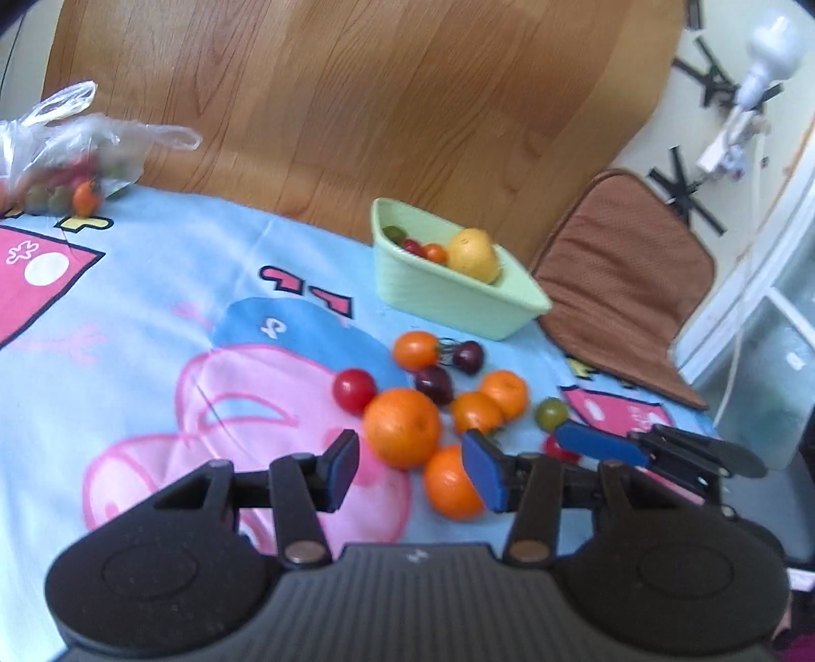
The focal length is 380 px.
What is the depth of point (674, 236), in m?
0.463
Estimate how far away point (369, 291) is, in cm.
31.9
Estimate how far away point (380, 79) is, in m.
0.316
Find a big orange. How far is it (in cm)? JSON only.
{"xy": [402, 426], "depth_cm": 18.0}
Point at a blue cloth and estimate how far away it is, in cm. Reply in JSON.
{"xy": [153, 285], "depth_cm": 20.7}
